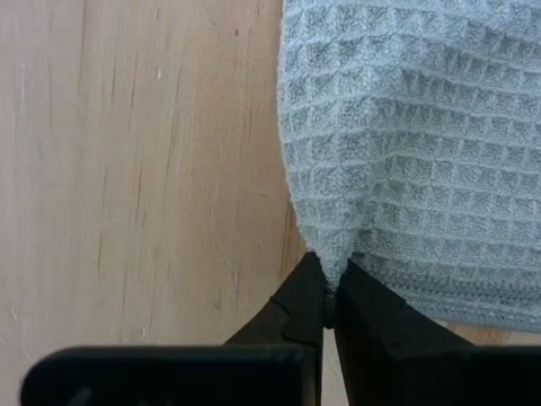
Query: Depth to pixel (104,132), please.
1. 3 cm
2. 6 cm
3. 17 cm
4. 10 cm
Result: 4
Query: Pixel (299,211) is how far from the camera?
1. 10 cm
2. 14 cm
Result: 1
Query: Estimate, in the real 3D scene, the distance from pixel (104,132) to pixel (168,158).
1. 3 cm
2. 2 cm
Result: 2
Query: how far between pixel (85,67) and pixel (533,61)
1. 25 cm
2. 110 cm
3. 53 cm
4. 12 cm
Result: 4
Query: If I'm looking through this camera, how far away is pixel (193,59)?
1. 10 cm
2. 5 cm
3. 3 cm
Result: 1
